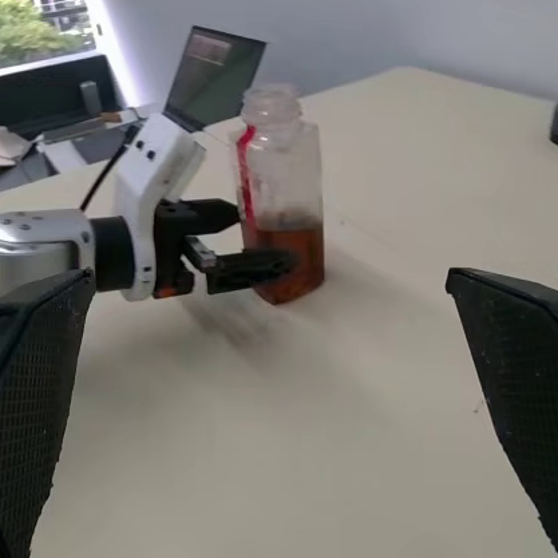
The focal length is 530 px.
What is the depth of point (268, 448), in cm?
29.8
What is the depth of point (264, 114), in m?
0.334
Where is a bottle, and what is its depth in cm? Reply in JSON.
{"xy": [276, 149], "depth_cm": 33.9}
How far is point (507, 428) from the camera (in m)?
0.083
